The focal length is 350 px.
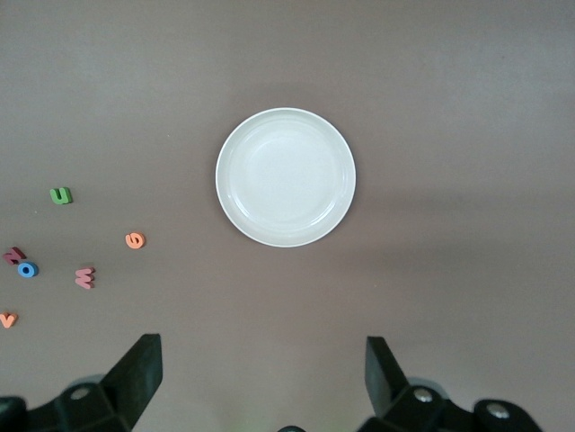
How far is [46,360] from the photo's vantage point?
1.963ft

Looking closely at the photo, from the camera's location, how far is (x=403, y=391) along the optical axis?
110 mm

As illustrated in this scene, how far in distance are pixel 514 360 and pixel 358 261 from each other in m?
0.340

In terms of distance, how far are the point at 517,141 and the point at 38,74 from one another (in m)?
0.688

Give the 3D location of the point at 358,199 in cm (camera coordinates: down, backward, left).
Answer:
(-2.7, -52.5, -10.3)

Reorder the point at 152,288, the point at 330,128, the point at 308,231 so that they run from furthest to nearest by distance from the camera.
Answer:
the point at 152,288 > the point at 308,231 > the point at 330,128

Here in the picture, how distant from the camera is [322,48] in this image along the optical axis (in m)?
0.470

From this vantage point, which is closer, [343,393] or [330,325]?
[330,325]

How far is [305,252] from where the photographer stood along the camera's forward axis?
54.7 centimetres

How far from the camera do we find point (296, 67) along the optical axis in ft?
1.564

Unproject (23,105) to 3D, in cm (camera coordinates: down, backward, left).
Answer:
(-15.8, -48.7, 37.6)

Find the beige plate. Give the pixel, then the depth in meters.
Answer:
(286,177), 0.512 meters

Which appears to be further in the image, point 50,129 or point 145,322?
point 145,322

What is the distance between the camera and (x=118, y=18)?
45.9cm

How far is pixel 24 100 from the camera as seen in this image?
0.485 metres

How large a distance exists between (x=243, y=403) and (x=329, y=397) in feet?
0.512

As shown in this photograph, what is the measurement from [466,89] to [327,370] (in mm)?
498

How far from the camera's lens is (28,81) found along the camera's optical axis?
47.8cm
